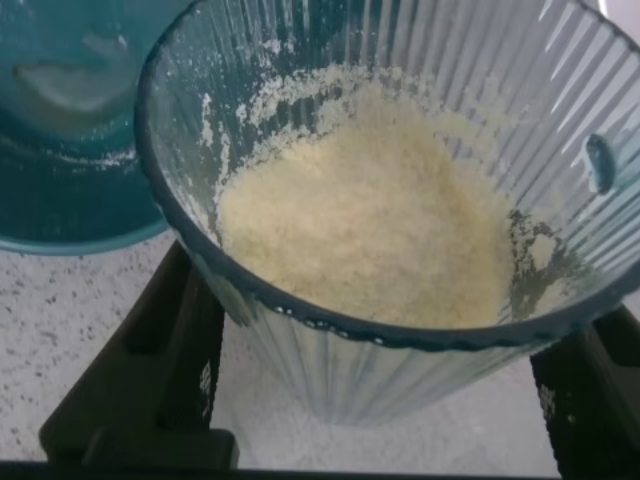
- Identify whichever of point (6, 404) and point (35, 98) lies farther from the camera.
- Point (6, 404).
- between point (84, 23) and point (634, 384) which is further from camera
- Point (84, 23).
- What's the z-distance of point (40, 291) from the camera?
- Approx. 23.1 cm.
